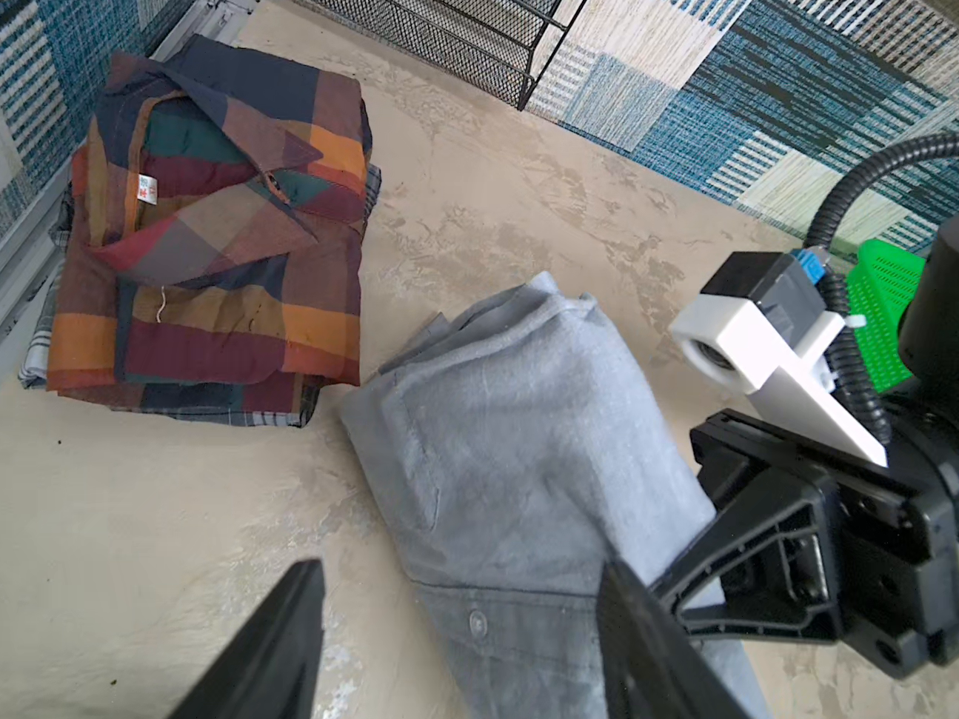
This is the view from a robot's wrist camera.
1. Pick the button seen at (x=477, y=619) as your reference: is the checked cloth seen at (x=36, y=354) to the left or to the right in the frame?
left
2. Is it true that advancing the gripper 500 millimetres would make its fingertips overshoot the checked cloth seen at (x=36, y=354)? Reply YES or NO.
YES
